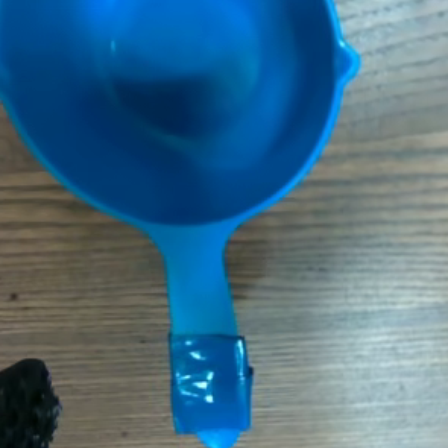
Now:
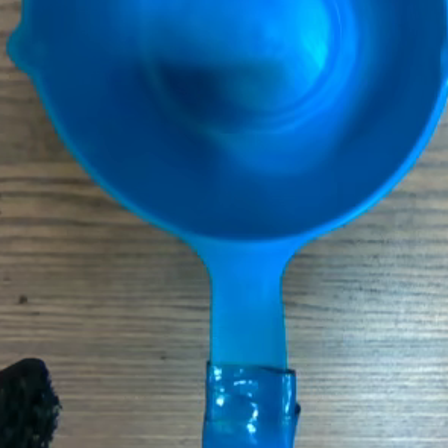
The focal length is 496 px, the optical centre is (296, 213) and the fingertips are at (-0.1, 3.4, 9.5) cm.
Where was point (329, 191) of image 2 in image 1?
[263, 181]
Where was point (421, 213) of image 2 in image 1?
[357, 198]
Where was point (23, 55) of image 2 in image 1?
out of view
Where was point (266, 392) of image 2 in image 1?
[220, 357]
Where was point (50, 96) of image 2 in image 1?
[20, 115]
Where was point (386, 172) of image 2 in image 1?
[301, 159]
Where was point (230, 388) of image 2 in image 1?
[187, 355]
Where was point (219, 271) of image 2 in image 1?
[171, 253]
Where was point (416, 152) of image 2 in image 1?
[323, 143]
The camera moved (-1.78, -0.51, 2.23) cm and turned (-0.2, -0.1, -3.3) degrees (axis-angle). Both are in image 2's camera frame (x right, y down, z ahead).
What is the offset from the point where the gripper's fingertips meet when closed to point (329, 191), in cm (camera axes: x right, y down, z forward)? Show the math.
Match in image 1: (263, 181)
Lens distortion: small
Without the rotation = (263, 181) rotated by (0.2, 0.1, 3.3) degrees = (266, 177)
Disparity in x = 266 − 329 = -63 px
Pixels from centre = 266 − 296 = -30 px
Depth = (focal length × move right − pixels from centre × move ahead) / disparity = (496 × (-1.78) − (-30) × 2.23) / (-63) = (-882.88 − (-66.9)) / (-63) = -815.98 / (-63) = 13.0 cm
Right of the camera = (x − centre x) × depth / focal length = (329 − 296) × 13.0 / 496 = 0.9 cm
Down from the camera = (y − centre y) × depth / focal length = (191 − 213) × 13.0 / 496 = -0.6 cm
Offset = (right, down, depth) − fingertips = (0.9, -0.6, 13.0) − (-0.1, 3.4, 9.5) = (1.0, -4.0, 3.5) cm
Would the fingertips close on that exact spot? no
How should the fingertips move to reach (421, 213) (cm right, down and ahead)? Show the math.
Match in image 1: (357, 198)
Lens distortion: small
Without the rotation = (357, 198) rotated by (0.2, 0.1, 3.3) degrees = (359, 200)
Disparity in x = 359 − 421 = -62 px
Pixels from centre = 359 − 296 = 63 px
Depth = (focal length × move right − pixels from centre × move ahead) / disparity = (496 × (-1.78) − 63 × 2.23) / (-62) = (-882.88 − 140.49) / (-62) = -1023.37 / (-62) = 16.5 cm
Right of the camera = (x − centre x) × depth / focal length = (421 − 296) × 16.5 / 496 = 4.2 cm
Down from the camera = (y − centre y) × depth / focal length = (213 − 213) × 16.5 / 496 = 0.0 cm
Offset = (right, down, depth) − fingertips = (4.2, 0.0, 16.5) − (-0.1, 3.4, 9.5) = (4.3, -3.4, 7.0) cm
Would the fingertips close on that exact spot? no
